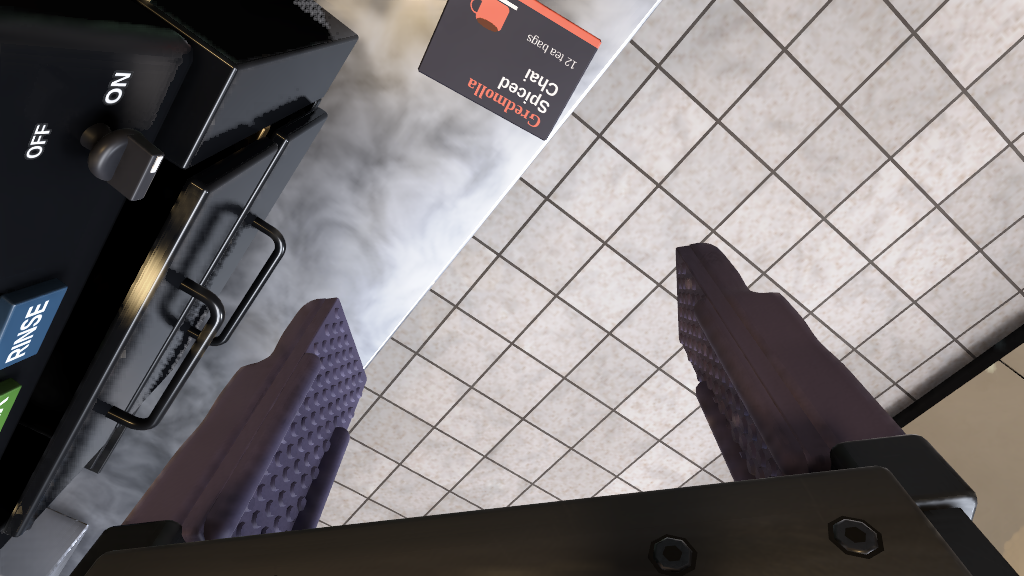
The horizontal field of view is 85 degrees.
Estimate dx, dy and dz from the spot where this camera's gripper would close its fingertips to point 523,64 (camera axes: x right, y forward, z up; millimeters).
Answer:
(7, 176, 139)

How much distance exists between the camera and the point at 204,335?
33.7 centimetres

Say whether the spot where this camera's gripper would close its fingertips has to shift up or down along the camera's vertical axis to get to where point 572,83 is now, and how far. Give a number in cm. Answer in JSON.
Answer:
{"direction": "up", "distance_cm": 13.0}

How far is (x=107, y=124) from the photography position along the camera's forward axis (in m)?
0.21

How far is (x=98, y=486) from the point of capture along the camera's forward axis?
63.3 cm

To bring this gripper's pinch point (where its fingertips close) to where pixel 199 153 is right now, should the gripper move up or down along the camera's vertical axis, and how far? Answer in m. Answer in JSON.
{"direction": "up", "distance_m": 0.068}

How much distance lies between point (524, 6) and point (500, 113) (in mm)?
60

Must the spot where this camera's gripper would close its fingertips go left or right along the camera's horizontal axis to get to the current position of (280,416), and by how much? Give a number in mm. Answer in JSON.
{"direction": "left", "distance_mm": 45}

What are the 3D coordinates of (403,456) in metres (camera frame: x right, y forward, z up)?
(-0.354, 1.832, -0.551)

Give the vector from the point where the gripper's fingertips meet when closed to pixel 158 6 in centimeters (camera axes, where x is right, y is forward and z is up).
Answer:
(-13.9, 6.8, 11.9)

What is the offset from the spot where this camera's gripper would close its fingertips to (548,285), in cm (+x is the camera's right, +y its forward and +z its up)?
(10.1, 138.9, 1.5)

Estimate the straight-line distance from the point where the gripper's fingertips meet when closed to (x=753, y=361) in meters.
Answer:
0.07

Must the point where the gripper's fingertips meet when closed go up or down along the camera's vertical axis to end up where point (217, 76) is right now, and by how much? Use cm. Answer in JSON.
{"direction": "up", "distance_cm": 9.4}

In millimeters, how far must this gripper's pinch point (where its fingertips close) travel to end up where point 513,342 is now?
1484

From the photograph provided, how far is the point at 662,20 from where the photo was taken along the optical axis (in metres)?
1.24

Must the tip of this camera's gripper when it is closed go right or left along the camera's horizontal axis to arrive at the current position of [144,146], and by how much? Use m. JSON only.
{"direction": "left", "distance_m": 0.130}

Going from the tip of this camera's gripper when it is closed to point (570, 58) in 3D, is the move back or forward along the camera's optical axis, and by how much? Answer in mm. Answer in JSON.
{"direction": "forward", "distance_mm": 175}

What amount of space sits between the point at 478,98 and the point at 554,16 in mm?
63

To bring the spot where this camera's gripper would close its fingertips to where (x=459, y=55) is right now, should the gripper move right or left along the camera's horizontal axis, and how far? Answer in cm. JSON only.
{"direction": "left", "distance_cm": 3.0}

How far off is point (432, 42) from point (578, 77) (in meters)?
0.09
